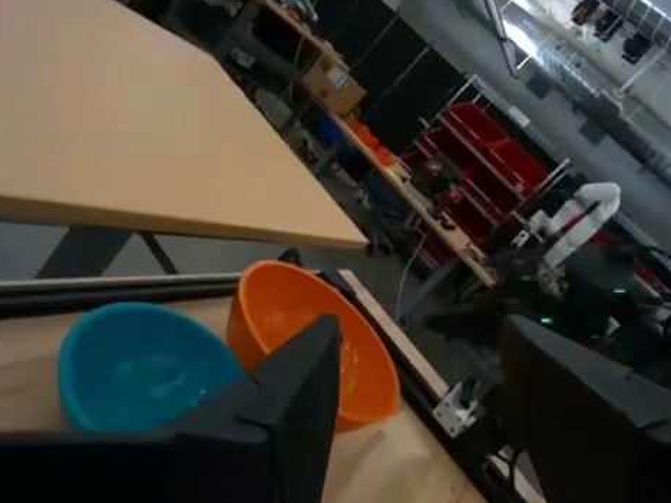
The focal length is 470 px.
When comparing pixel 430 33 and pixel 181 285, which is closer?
pixel 181 285

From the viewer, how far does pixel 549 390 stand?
0.253 feet

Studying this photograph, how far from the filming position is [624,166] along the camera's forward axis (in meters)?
4.104

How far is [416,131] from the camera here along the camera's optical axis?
3999mm

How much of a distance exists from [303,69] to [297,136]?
22.18 inches

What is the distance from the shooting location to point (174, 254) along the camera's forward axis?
1739 mm

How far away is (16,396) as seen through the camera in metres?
0.354

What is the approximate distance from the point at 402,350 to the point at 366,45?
4012 mm

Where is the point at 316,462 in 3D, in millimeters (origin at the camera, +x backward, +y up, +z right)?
(-83, -38, -3)

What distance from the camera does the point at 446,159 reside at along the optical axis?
3.727 m

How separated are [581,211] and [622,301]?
7.043 ft

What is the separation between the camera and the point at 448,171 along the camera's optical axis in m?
3.153

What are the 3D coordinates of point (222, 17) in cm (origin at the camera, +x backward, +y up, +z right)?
(-330.5, 161.6, -76.8)

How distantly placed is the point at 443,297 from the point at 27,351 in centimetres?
323.5

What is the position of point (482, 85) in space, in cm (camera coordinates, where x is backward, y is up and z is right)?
(-412.0, 151.9, 134.2)

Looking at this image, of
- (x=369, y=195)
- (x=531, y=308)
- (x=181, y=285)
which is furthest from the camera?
(x=369, y=195)

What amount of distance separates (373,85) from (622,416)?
14.626 feet

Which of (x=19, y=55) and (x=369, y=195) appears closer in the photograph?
(x=19, y=55)

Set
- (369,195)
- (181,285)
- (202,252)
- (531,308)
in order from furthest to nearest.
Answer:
1. (369,195)
2. (202,252)
3. (181,285)
4. (531,308)

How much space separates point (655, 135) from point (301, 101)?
3.046 metres

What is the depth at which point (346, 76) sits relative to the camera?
2.883 meters

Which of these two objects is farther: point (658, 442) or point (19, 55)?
point (19, 55)

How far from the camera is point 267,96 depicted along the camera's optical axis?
3.605 m
